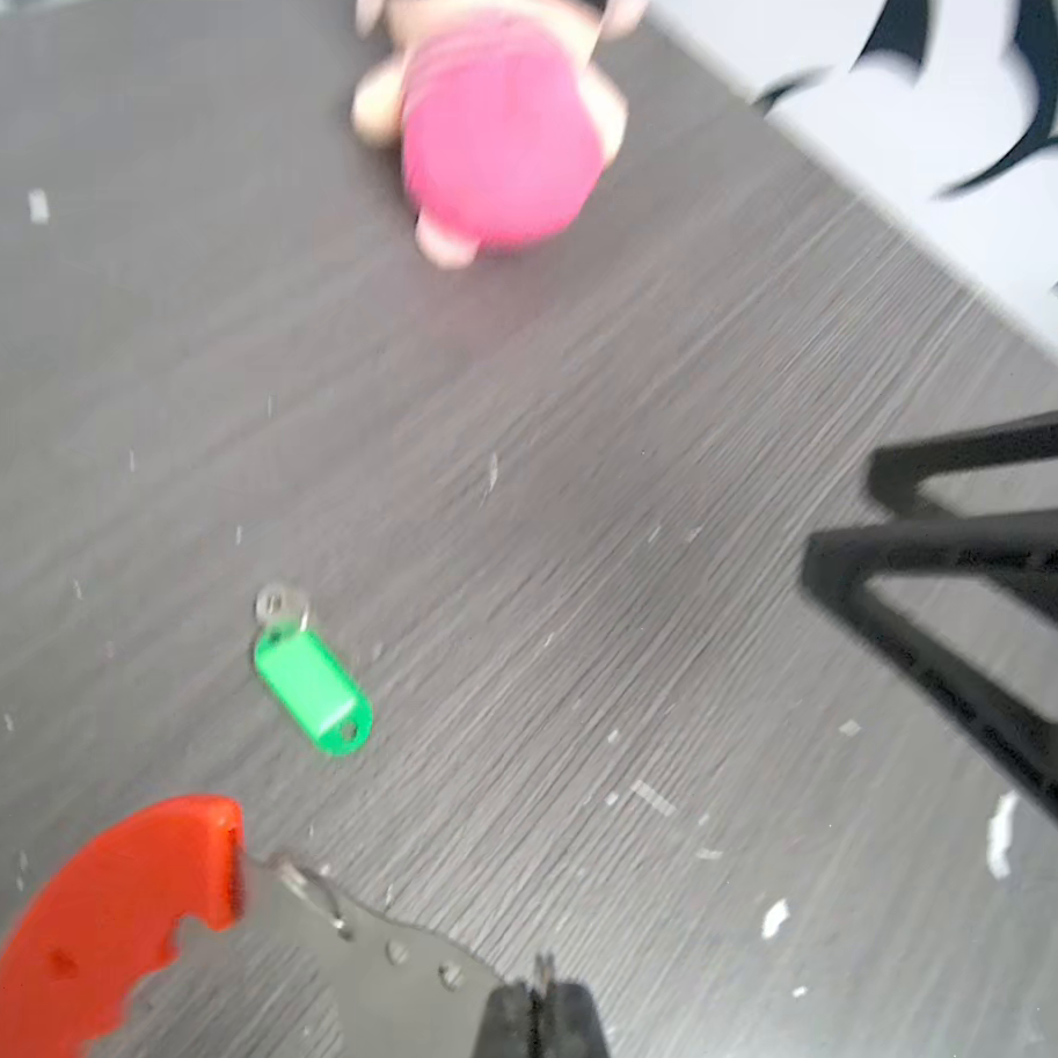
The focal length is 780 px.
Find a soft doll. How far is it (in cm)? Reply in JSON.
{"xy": [500, 6], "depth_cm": 34.5}
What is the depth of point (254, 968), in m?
0.229
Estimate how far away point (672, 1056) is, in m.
0.249
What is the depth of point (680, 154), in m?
0.450
